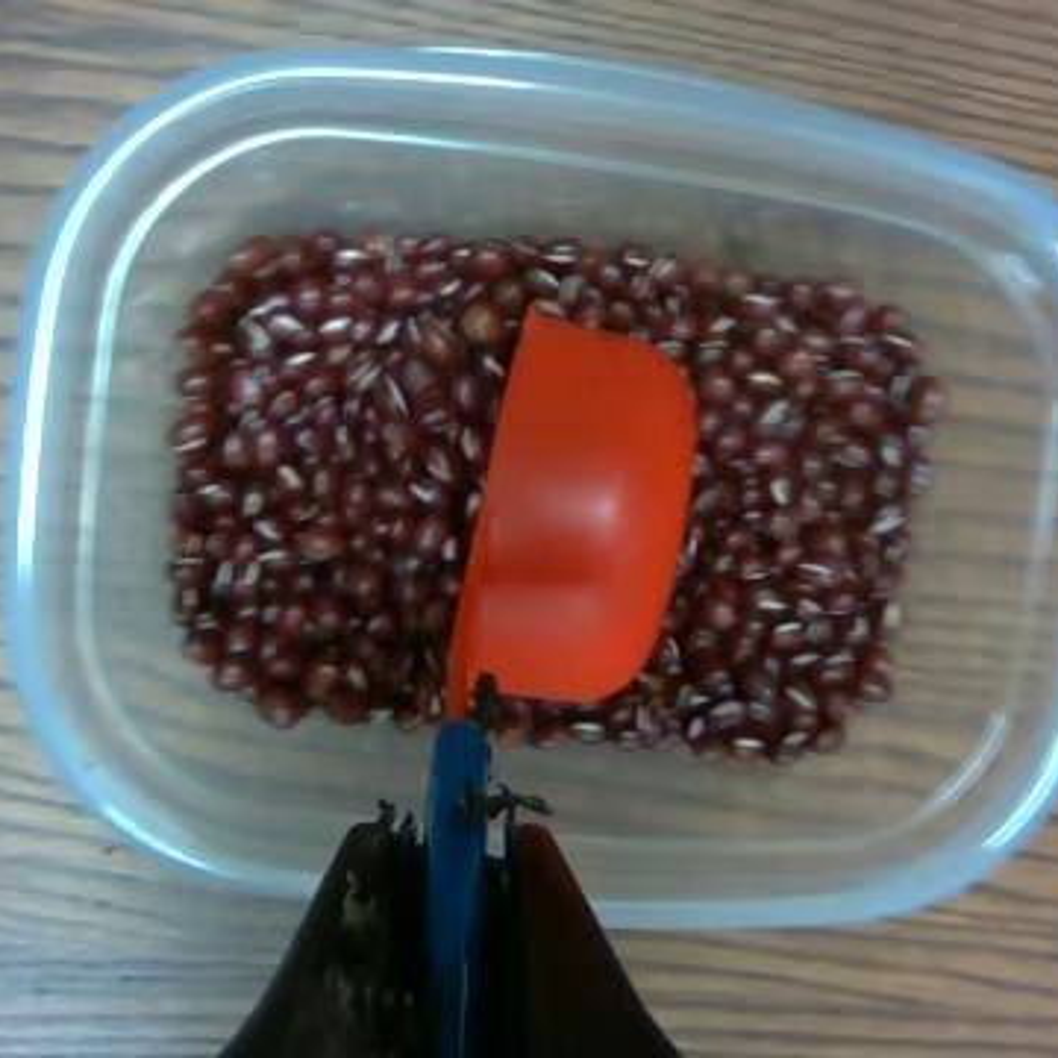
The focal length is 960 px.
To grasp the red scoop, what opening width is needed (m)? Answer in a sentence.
It's about 0.031 m across.
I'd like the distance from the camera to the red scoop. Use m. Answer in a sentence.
It's roughly 0.142 m from the lens.
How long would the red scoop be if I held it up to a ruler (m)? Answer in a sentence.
I'd say 0.059 m.
